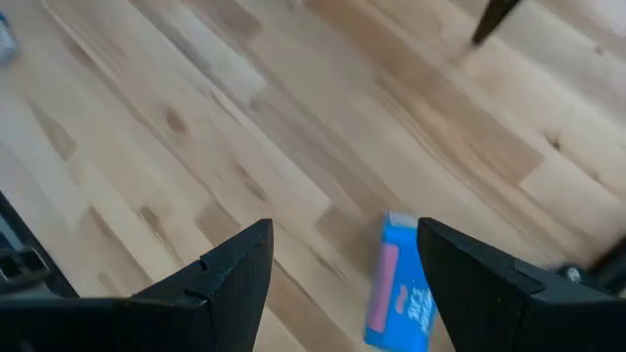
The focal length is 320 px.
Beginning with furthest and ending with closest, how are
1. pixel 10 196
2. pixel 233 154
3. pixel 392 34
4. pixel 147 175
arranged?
pixel 10 196, pixel 147 175, pixel 233 154, pixel 392 34

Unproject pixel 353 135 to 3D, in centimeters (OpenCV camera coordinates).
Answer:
(3.5, -4.3, 32.8)

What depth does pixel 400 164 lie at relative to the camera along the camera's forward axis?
0.317 meters

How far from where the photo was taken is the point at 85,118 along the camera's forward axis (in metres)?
0.409

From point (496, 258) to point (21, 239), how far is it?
1.850 feet

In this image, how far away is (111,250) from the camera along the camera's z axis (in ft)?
1.293

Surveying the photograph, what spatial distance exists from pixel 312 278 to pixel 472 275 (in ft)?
0.912

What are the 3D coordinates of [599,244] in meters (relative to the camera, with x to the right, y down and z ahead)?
(0.246, 0.060, 0.276)

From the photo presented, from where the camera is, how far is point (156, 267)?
0.378 metres

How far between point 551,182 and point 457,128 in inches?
3.75

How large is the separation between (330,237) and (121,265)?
26.7cm

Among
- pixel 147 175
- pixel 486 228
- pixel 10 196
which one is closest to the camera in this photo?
pixel 486 228

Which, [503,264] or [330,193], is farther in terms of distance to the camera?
[330,193]

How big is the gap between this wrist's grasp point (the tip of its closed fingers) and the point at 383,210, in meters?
0.218

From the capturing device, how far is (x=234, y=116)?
0.360 metres

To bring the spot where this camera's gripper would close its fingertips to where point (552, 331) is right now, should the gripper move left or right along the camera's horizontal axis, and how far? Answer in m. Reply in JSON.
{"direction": "right", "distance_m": 0.028}

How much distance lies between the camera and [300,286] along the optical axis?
13.27 inches

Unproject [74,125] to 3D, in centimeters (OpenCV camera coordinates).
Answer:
(-32.2, -6.8, 41.3)

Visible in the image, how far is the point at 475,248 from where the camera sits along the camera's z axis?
8.0cm

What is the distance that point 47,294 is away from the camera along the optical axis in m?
0.400

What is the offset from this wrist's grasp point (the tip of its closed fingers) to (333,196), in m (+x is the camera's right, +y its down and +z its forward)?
(0.004, 0.001, 0.223)

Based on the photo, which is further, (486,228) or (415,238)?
(486,228)

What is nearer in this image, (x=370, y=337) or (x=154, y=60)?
(x=370, y=337)

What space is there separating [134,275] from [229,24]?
0.321 metres

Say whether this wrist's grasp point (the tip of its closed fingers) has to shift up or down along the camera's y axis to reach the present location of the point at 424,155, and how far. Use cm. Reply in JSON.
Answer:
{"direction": "up", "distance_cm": 3.9}

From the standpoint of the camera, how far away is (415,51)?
1.038 ft

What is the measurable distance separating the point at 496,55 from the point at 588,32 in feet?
0.250
